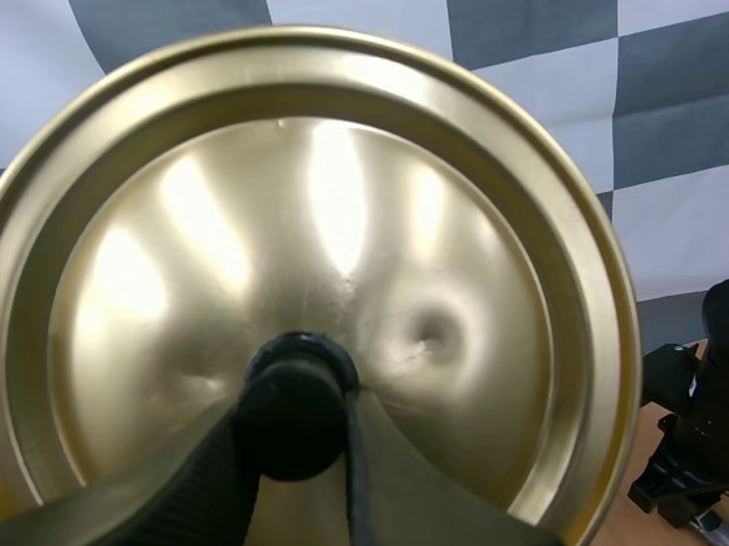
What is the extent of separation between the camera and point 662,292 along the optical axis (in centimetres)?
61.7

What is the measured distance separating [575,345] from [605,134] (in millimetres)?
458

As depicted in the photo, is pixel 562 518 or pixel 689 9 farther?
pixel 689 9

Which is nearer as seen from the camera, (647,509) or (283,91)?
(283,91)

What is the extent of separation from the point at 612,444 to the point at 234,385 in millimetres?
110

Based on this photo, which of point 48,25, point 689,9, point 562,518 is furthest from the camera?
point 689,9

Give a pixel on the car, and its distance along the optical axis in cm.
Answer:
(719, 531), 45.2 cm

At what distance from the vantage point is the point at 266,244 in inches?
5.83

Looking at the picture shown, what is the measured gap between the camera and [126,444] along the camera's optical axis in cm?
14.8

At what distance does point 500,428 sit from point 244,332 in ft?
0.265

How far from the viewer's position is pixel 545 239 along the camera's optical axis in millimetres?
144

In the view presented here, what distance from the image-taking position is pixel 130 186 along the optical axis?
0.486ft

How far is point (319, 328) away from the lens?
148 millimetres

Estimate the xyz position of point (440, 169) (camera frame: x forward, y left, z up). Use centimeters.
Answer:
(14.8, -2.2, 3.0)

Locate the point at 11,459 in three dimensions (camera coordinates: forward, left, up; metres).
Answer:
(0.141, 0.102, -0.054)

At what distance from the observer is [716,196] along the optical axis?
1.842 feet

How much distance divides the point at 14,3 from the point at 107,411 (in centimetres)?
42.7

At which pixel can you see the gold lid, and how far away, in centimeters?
[322,208], 14.8 centimeters

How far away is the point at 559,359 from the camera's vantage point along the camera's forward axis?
0.486 ft
